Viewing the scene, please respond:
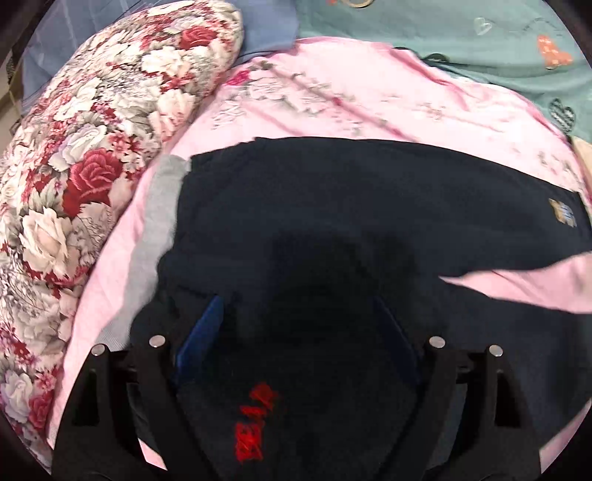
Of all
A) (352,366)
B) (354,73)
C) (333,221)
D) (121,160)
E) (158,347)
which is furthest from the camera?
(354,73)

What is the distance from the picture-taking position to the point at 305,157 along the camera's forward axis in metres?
0.182

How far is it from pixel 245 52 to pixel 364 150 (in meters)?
0.391

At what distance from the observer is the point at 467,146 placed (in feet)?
0.732

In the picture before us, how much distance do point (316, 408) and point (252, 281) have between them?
0.305 feet

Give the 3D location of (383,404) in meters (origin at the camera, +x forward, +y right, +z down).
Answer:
(0.101, 0.053, 0.101)

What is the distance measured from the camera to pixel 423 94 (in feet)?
0.923

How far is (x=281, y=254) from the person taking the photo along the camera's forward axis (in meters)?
0.158

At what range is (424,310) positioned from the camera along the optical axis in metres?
0.130

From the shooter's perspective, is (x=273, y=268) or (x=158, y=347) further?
(x=273, y=268)

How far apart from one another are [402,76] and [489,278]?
1.216ft

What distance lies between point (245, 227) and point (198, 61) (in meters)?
0.292

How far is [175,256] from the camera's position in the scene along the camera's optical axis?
15.2 cm

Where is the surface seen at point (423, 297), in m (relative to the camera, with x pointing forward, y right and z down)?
(0.136, 0.088, 0.043)

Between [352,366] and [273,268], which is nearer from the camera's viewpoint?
[352,366]

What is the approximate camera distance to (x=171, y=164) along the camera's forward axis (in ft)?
0.642

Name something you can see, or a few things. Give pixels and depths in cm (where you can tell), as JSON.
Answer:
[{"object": "grey inner band", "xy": [158, 207]}, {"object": "pink floral sheet", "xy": [333, 103], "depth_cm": 27.0}]

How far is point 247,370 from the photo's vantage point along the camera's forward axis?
0.119 meters
